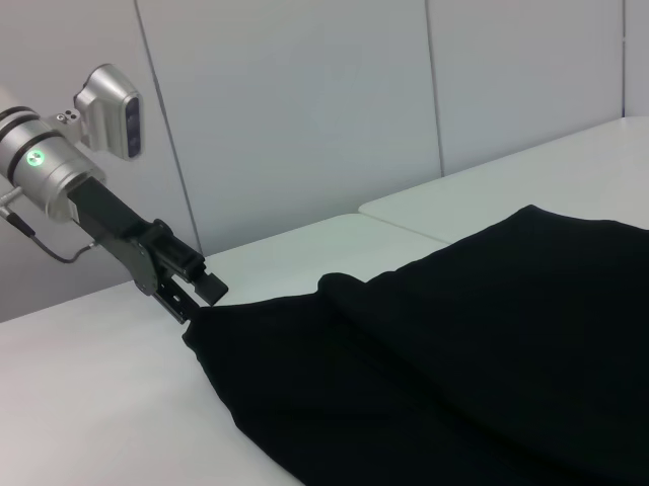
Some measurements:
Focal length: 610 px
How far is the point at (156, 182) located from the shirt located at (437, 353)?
19.1 inches.
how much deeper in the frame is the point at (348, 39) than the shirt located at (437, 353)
15.2 inches.
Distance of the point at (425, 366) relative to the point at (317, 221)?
19.0 inches.
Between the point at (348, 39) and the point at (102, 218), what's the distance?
19.1 inches.
